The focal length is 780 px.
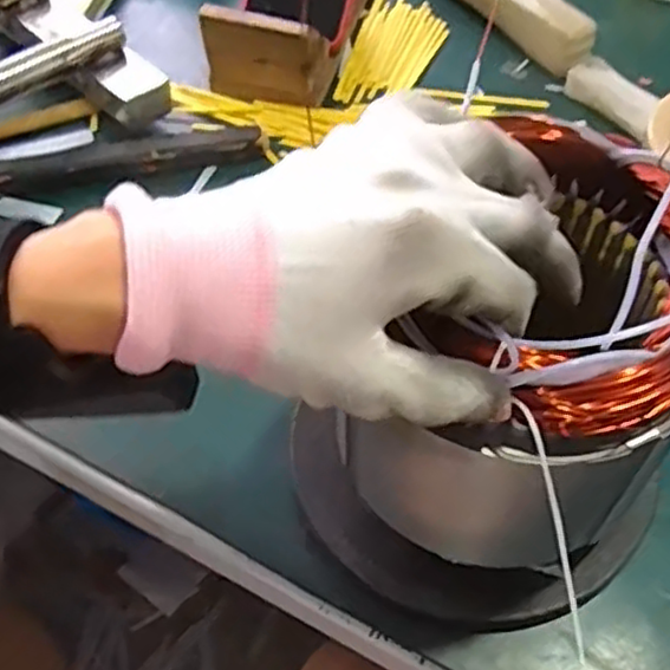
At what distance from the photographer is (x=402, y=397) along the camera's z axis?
23.8 cm

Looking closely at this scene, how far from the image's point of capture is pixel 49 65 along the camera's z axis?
21.98 inches

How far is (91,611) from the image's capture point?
1062 millimetres

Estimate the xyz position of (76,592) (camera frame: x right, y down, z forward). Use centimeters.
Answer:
(-35.7, 35.8, 106.8)

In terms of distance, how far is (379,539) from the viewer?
38.4cm

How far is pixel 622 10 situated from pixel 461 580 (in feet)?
1.80

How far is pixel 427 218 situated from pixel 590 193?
5.59 inches

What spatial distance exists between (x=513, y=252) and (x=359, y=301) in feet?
0.21

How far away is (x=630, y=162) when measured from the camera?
31.9 centimetres

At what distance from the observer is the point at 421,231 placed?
0.23 metres

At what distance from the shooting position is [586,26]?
608 millimetres

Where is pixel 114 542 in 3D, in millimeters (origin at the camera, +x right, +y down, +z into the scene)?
(-311, 296, 1096)

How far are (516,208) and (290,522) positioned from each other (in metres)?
0.22

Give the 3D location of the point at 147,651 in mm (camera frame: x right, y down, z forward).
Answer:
(-257, 436, 1045)

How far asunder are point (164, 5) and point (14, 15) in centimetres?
12.3

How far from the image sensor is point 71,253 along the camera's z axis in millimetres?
227

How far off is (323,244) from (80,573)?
98.5 cm

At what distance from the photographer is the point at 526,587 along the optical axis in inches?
14.36
